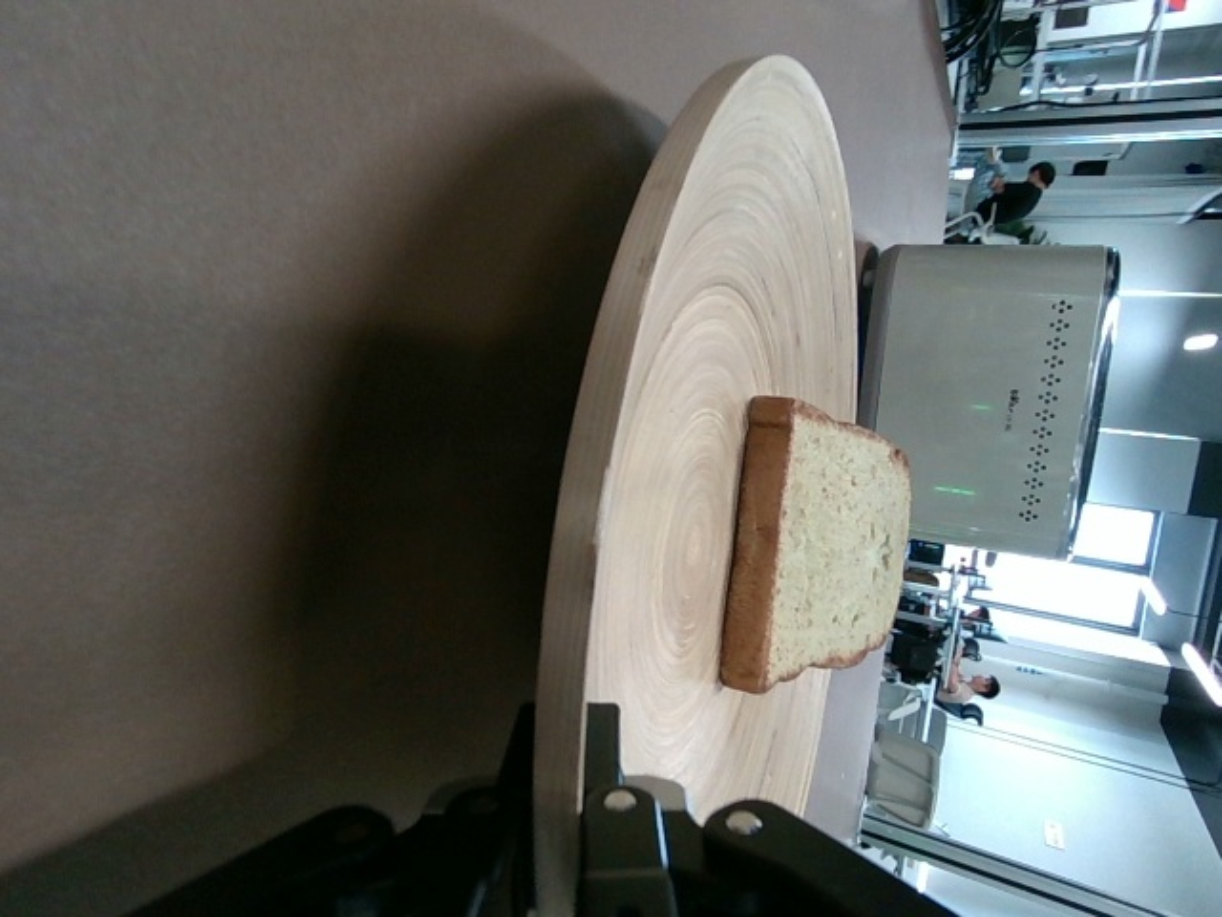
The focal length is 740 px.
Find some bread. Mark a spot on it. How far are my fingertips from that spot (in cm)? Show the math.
Where the fingertips would meet: at (570, 746), depth: about 16.4 cm
Bread: at (825, 486), depth: about 28.8 cm
Ahead = object depth - fingertip depth = 28.8 - 16.4 = 12.4 cm
Right of the fingertips: about 9.2 cm
Down from the fingertips: about -5.5 cm
Total distance = sqrt(ahead^2 + right^2 + down^2) = sqrt(12.4^2 + 9.2^2 + (-5.5)^2) = 16.4 cm
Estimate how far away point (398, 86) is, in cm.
14.1
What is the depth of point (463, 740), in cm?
18.7
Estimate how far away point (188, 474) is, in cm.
11.3
